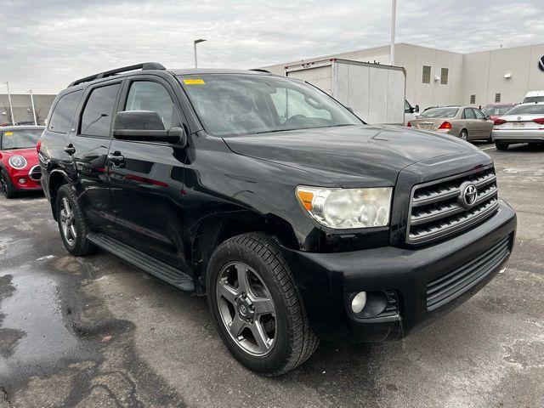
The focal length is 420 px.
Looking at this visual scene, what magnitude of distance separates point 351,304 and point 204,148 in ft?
4.42

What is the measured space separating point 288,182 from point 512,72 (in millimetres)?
41715

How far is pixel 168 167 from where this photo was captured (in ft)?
9.53

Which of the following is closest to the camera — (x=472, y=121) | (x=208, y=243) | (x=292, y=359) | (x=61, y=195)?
(x=292, y=359)

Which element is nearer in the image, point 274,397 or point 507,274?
point 274,397

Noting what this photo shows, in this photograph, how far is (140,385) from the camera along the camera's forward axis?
8.05ft

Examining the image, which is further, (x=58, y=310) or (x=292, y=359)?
(x=58, y=310)

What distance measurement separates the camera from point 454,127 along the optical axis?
1367 cm

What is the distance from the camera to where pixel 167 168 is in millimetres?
2920

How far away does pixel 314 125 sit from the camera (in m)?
3.34

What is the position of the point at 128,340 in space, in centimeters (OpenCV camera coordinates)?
(-101, 96, 297)

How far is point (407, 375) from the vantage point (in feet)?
8.07

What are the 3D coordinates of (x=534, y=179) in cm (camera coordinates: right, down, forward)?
(524, -48, 842)

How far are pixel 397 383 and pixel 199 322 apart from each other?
4.87 feet

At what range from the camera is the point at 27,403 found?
234 cm

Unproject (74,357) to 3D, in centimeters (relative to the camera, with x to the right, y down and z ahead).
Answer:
(-130, 101, 278)

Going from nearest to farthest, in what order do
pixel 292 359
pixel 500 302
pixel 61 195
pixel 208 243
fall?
pixel 292 359
pixel 208 243
pixel 500 302
pixel 61 195

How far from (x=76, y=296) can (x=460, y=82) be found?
4232 centimetres

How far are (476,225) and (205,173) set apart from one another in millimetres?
1656

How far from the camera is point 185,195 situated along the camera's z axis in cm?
274

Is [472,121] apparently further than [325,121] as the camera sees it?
Yes

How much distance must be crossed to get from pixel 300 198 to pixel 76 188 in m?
3.09

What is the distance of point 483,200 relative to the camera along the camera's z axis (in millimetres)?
2586
